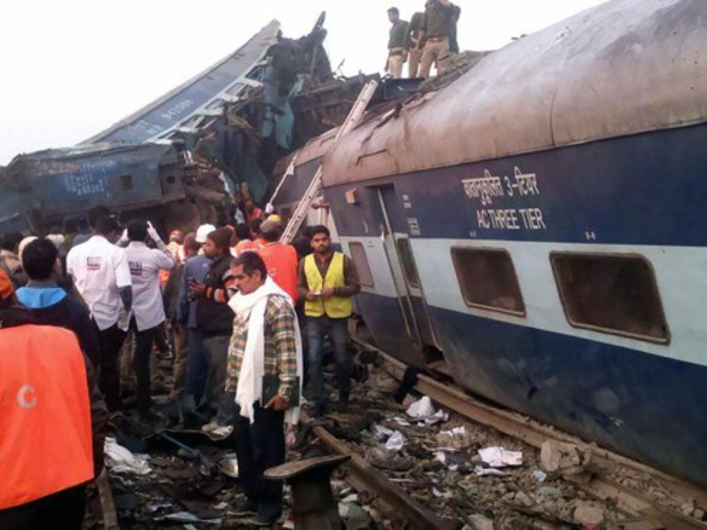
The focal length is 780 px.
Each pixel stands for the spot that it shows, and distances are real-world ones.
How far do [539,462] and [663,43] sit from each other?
3.47 metres

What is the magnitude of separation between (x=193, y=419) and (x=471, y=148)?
12.3ft

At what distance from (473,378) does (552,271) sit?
6.87ft

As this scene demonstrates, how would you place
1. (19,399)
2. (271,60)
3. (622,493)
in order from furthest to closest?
(271,60), (622,493), (19,399)

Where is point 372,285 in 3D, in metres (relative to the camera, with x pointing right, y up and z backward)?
(0.22, -0.24, -9.04)

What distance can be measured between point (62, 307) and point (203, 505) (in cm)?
188

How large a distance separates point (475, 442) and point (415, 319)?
5.14 ft

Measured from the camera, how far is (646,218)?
4.09 metres

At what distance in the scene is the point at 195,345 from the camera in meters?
7.33

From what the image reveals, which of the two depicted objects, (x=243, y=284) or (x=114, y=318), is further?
(x=114, y=318)

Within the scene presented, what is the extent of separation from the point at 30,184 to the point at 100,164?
3.72 feet

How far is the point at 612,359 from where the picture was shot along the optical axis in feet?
15.5

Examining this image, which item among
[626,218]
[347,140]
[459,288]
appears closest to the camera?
[626,218]

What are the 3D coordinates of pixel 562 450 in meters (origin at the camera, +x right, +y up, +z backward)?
(1.50, -1.33, -5.60)

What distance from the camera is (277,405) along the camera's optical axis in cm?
485

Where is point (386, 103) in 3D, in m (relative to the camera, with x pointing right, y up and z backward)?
(0.41, 1.97, -9.50)

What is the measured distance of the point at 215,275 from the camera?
693cm

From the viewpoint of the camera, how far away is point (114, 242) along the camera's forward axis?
24.4 feet

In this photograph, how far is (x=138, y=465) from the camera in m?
6.37

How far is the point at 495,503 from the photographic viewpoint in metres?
5.66

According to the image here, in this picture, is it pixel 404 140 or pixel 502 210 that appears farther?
pixel 404 140

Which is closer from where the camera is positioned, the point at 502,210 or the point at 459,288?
the point at 502,210

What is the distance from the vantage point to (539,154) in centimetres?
488
